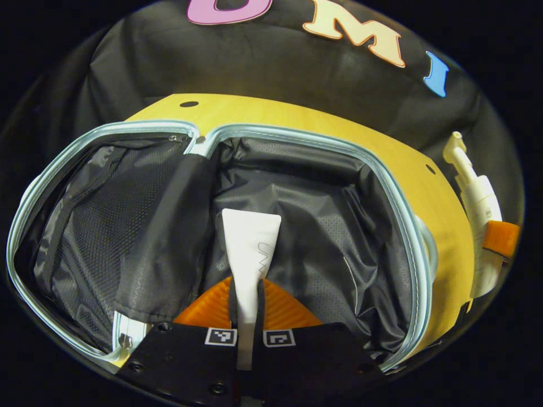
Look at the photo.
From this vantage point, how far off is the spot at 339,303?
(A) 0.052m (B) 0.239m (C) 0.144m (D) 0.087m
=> C
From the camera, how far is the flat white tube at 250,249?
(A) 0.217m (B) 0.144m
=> B
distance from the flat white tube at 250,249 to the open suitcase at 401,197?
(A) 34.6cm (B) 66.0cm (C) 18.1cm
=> C
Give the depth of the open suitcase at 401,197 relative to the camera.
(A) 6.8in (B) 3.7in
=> A
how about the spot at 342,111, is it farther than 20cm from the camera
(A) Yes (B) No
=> A
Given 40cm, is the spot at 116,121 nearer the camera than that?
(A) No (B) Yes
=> A
